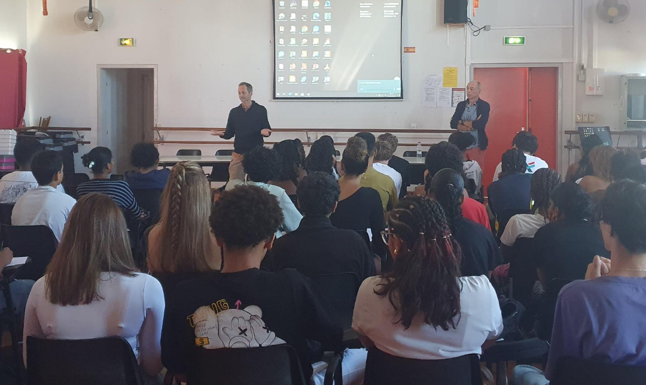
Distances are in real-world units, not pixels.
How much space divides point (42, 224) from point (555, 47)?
7.18 m

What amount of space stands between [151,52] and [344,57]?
2.82 metres

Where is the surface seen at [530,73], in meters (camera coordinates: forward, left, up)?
(8.48, -2.93, 1.68)

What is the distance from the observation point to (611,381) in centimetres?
151

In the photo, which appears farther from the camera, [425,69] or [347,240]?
[425,69]

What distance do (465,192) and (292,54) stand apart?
5767 millimetres

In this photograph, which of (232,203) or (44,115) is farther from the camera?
(44,115)

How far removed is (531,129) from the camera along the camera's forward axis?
8609 mm

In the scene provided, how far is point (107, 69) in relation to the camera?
909cm

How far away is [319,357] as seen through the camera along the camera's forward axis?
1.95 metres

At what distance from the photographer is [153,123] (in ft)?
33.6

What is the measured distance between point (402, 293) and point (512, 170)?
9.42ft

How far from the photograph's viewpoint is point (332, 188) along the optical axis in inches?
105

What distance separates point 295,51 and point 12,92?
12.9 ft

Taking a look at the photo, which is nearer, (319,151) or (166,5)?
(319,151)

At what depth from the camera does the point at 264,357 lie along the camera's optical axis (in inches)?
64.3

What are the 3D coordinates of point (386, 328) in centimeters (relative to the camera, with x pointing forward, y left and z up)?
(171, -18, -39)

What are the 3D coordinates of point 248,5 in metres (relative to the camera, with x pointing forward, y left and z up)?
(8.55, 1.06, 2.66)

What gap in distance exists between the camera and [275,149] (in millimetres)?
3965

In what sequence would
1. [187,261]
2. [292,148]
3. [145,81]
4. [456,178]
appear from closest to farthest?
[187,261], [456,178], [292,148], [145,81]

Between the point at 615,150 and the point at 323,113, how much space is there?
5213 millimetres

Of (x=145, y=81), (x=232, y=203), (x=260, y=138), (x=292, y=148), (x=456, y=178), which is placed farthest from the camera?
(x=145, y=81)

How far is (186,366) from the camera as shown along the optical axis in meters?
1.80
